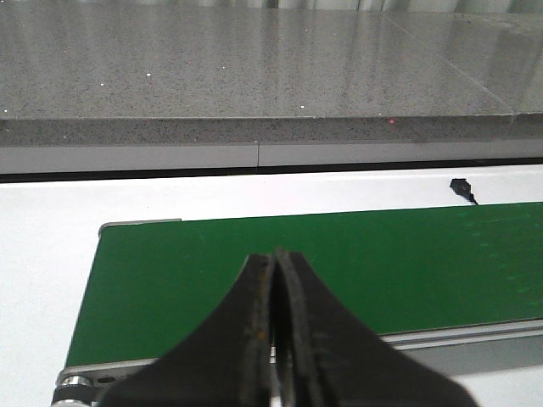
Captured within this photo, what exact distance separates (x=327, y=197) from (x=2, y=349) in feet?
1.324

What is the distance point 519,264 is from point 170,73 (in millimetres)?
552

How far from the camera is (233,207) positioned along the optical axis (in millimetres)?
556

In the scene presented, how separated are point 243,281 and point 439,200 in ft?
1.798

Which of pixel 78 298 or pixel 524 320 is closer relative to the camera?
pixel 524 320

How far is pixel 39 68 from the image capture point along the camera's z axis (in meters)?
0.665

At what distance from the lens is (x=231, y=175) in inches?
24.31

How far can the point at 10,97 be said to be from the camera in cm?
57.3

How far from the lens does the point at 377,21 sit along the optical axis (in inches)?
40.89

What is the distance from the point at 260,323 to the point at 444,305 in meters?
0.320

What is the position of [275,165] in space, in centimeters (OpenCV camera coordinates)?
(0.5, -2.9, 63.0)

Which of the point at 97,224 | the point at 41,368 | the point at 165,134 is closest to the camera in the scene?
the point at 41,368

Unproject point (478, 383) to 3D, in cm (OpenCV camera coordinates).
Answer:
(18.2, 17.5, 36.9)

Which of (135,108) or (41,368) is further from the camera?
(135,108)

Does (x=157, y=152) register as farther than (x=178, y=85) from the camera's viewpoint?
No

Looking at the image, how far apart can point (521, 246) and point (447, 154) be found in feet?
0.879

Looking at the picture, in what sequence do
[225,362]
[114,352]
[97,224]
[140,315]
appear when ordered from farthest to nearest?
[97,224], [140,315], [114,352], [225,362]

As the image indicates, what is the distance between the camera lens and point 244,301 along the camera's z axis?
0.289 ft

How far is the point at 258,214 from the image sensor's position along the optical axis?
548mm

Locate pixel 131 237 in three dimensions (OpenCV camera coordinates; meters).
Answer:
(-0.135, 0.051, 0.401)

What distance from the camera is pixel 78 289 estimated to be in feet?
1.414

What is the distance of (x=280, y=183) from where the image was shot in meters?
0.607

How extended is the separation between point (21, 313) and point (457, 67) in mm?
775
